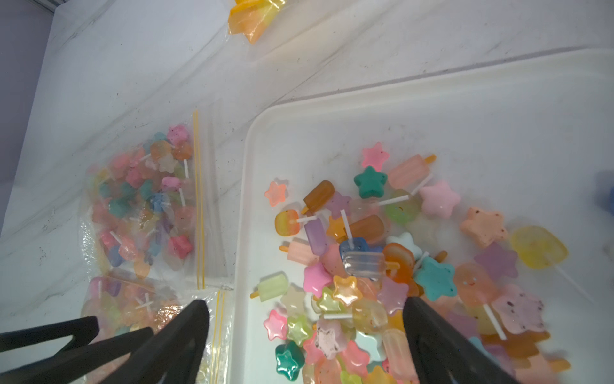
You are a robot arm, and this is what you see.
What's the hand-relative offset to the white tray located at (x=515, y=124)? Roughly is fine.
Answer:
14 cm right; 6 cm up; 8 cm forward
